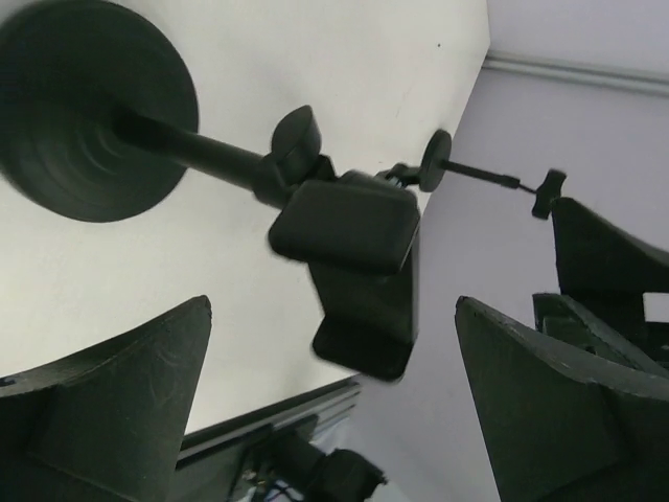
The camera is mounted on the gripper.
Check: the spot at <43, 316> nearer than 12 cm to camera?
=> no
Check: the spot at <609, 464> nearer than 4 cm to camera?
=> no
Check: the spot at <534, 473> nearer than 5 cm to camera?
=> no
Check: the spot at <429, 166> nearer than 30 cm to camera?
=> no
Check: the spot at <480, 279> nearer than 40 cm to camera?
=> no
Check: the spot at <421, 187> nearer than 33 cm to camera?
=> no
